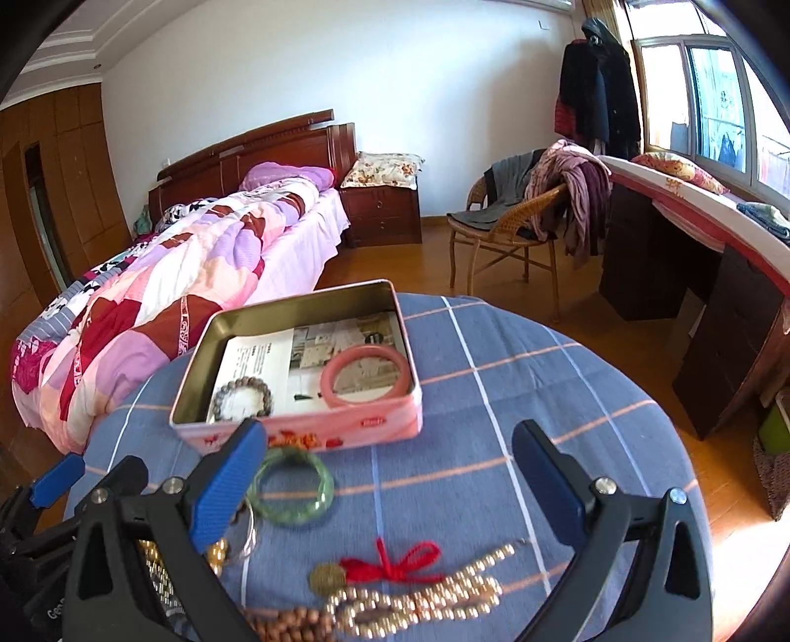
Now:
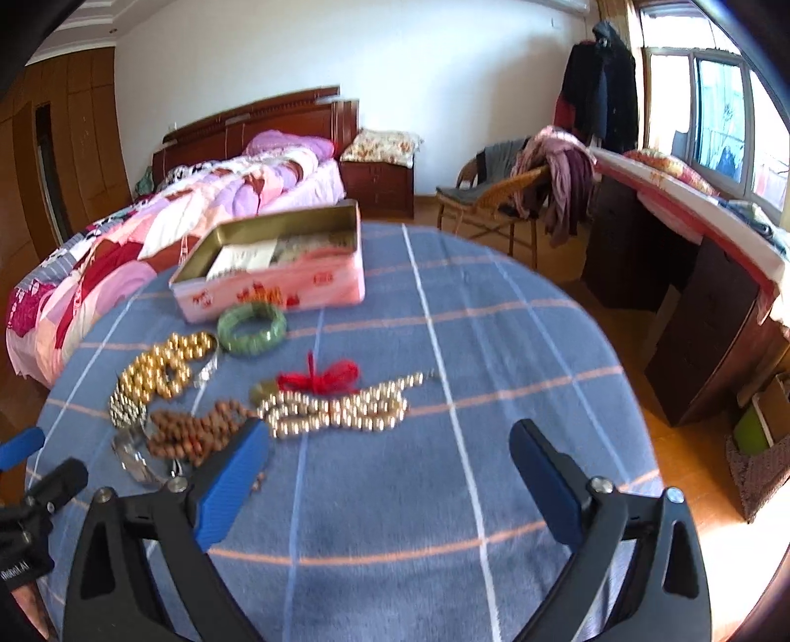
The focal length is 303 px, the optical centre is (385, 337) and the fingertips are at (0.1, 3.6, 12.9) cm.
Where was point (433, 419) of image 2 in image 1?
[528, 593]
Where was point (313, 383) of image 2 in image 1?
[388, 574]
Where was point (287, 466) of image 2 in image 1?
out of view
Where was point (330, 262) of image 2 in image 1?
[380, 402]
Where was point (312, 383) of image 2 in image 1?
[388, 574]
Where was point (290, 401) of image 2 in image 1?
[365, 597]
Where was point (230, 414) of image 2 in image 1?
[301, 628]
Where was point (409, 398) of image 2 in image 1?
[501, 576]
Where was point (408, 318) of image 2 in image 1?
[484, 461]
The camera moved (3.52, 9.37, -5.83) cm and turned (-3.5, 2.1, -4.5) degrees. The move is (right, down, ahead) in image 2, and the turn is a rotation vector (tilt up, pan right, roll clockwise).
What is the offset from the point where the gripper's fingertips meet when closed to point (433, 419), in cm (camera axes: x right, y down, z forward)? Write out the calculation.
In image 1: (528, 593)
Lens distortion: too large to triangulate
Estimated depth ≈ 17.9 cm
Right of the camera ≈ 2.9 cm
Down from the camera ≈ 5.0 cm
Offset = (right, down, depth) - fingertips = (2.9, 5.0, 17.9) - (0.1, 3.6, 12.9) = (2.8, 1.4, 5.0) cm
Between the fingers? no
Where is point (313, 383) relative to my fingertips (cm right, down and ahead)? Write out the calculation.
In image 1: (388, 574)
Lens distortion: too large to triangulate
Estimated depth ≈ 19.7 cm
Right of the camera ≈ -4.8 cm
Down from the camera ≈ 3.1 cm
Offset = (right, down, depth) - fingertips = (-4.8, 3.1, 19.7) - (0.1, 3.6, 12.9) = (-4.9, -0.5, 6.8) cm
Between the fingers? no
